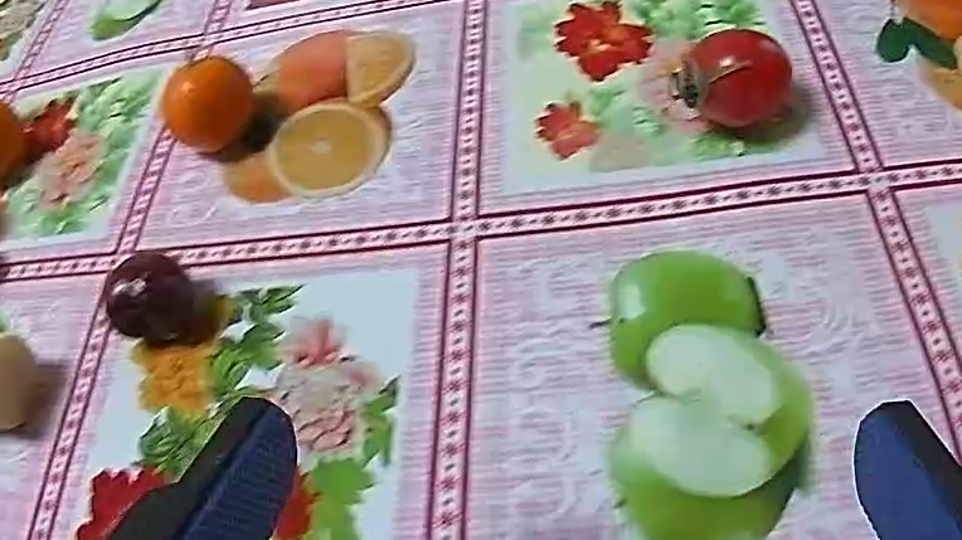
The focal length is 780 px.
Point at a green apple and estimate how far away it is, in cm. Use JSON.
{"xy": [665, 291], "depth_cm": 20.5}
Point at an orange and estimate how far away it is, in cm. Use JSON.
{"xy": [330, 149], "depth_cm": 25.8}
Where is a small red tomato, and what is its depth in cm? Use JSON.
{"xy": [735, 74], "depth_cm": 22.3}
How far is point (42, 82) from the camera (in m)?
0.32
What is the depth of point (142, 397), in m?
0.20
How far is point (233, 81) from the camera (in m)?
0.25
